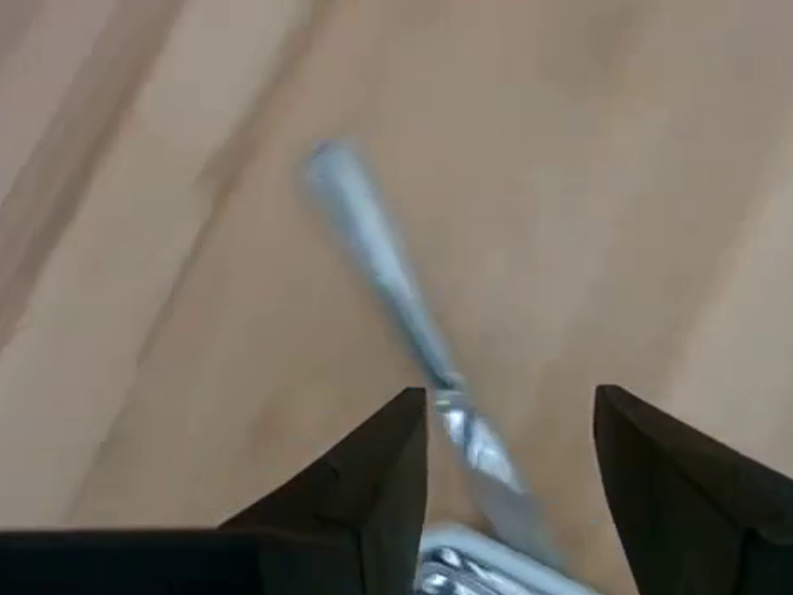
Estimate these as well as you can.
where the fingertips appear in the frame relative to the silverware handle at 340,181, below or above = below
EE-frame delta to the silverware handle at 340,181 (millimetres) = left 54, up 27, forward 125
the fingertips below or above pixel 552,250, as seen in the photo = below
